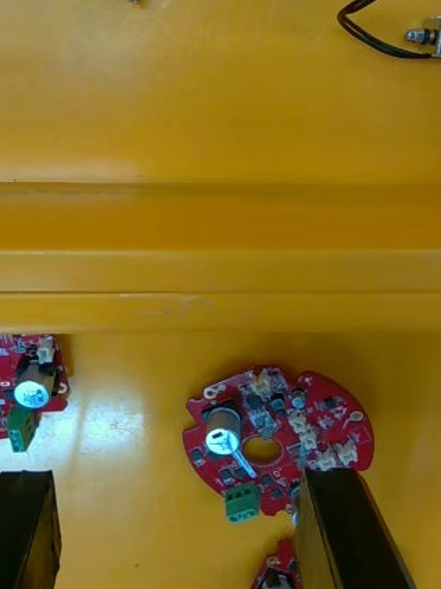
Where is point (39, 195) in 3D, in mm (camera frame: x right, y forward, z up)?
(-72, 211, 39)

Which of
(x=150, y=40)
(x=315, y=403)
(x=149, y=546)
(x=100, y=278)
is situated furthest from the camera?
(x=149, y=546)

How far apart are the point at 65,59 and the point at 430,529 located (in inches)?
12.12

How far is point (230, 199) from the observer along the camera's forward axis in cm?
21.7

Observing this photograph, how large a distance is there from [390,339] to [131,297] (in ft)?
0.468

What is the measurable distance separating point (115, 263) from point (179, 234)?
0.081 ft

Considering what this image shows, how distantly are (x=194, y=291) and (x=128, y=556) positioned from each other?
204mm

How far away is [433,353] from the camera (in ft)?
0.896

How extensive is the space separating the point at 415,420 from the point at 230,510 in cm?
10.3

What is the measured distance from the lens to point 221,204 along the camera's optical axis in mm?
209

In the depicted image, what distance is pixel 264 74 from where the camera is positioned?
0.211 m

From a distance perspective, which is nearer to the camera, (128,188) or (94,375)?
(128,188)

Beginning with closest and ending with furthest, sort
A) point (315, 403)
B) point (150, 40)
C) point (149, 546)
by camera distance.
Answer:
point (150, 40) < point (315, 403) < point (149, 546)

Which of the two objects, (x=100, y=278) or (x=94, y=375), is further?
(x=94, y=375)

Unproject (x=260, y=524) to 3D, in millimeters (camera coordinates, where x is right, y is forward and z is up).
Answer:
(21, 312, -123)

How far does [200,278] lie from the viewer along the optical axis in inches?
6.95

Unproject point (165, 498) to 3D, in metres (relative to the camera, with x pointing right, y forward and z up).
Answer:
(-0.029, 0.299, -0.106)

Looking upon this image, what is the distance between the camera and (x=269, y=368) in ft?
0.844

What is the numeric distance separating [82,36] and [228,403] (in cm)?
17.5

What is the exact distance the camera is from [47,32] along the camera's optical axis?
0.196 meters

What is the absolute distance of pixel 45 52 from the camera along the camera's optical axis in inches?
7.86

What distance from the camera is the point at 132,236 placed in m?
0.179
